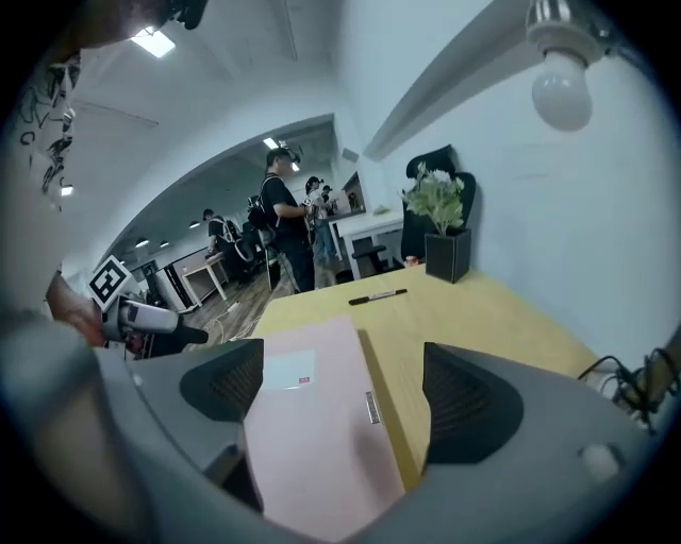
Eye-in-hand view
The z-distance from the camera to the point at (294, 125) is 1.58 meters.
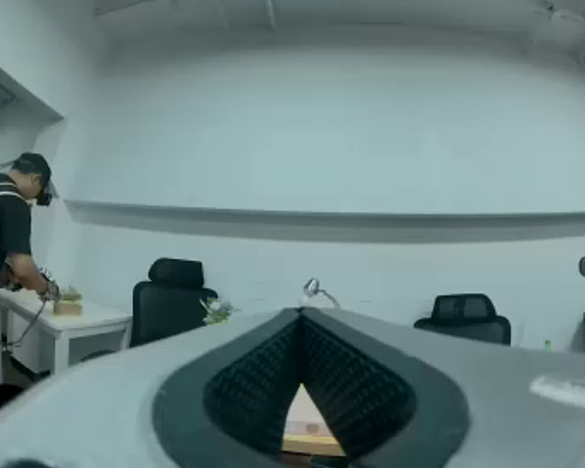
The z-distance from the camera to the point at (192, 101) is 1.66 meters.
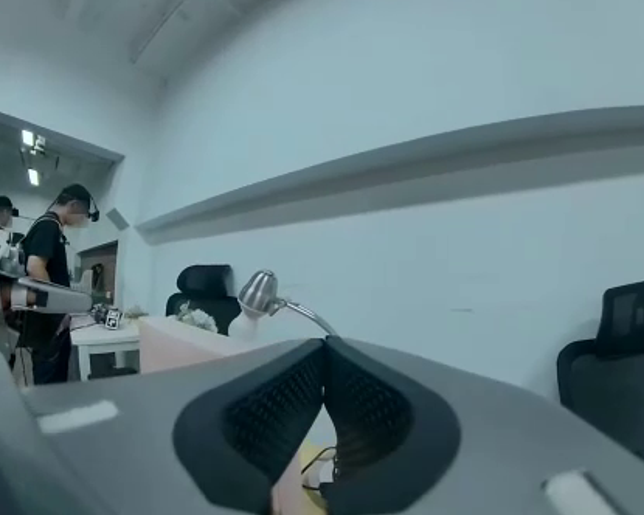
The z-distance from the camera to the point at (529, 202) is 0.54 meters.
